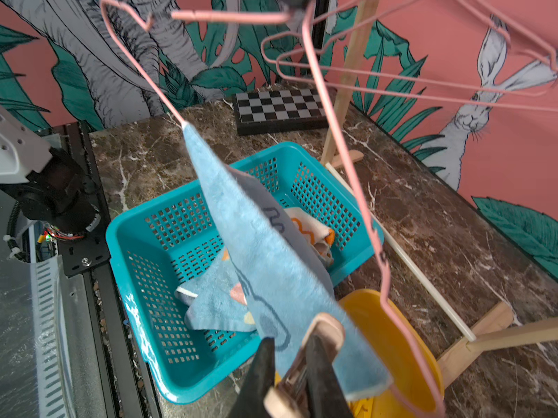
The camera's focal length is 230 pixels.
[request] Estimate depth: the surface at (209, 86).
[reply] 72.3cm
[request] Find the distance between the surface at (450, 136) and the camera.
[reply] 54.9cm
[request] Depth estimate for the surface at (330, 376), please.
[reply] 7.0cm
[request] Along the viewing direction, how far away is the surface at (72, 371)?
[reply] 33.1cm
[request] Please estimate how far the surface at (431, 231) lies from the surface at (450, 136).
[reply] 23.5cm
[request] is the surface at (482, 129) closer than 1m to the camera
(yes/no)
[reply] yes
